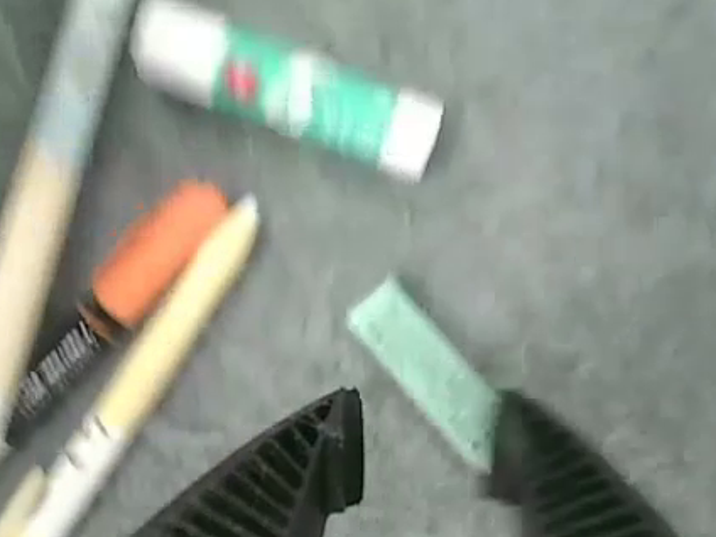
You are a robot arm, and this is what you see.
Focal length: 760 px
Guess how far the surface at <625, 171> is from the lens. Answer in inches. Leave out the unit.
9.0
Judging from the image, how far is the surface at <32, 527> from the surface at <617, 161>? Answer in inches. Leave out the unit.
7.4
What's the depth to the surface at <149, 48>? Answer in inches. Leave out the unit.
8.2
